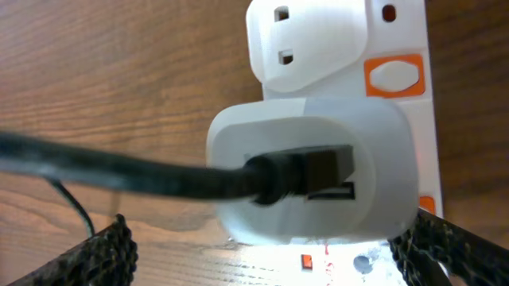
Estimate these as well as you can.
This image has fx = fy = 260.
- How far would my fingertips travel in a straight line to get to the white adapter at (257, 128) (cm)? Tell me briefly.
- Around 4.1 cm to the white adapter at (257, 128).
